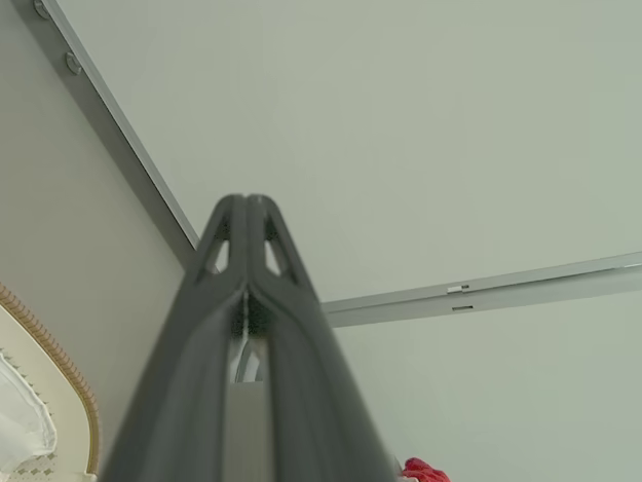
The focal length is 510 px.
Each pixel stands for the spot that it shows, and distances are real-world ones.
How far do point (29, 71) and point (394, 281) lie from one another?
2.281ft

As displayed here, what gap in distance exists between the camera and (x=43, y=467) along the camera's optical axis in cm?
47.6

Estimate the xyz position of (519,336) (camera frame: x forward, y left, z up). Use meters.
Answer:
(1.020, -0.362, -0.170)

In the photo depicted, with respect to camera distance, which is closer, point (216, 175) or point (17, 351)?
point (17, 351)

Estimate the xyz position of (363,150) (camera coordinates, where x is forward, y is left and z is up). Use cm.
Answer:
(75.6, -6.4, 13.8)

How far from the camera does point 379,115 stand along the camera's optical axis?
0.717 metres

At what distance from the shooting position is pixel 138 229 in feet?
2.805

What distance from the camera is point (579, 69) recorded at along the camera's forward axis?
644 millimetres

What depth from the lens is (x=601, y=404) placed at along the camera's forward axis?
3.717 feet

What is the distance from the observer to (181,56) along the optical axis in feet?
2.179

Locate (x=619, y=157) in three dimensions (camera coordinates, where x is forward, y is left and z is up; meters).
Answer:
(0.723, -0.394, 0.115)

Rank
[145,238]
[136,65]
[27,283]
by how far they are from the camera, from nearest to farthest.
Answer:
1. [27,283]
2. [136,65]
3. [145,238]

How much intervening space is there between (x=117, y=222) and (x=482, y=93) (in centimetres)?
58.4

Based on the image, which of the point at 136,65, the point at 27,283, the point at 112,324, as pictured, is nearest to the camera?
the point at 27,283

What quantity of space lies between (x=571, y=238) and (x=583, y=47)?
12.08 inches

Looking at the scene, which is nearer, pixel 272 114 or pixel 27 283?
pixel 27 283

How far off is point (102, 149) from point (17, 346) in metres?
0.442

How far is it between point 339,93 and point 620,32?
33.1 cm

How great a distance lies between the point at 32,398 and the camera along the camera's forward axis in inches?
18.67

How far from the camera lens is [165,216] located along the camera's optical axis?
94.4 cm

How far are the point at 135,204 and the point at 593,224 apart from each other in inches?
28.58

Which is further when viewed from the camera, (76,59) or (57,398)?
(76,59)

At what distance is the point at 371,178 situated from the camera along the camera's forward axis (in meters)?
0.788
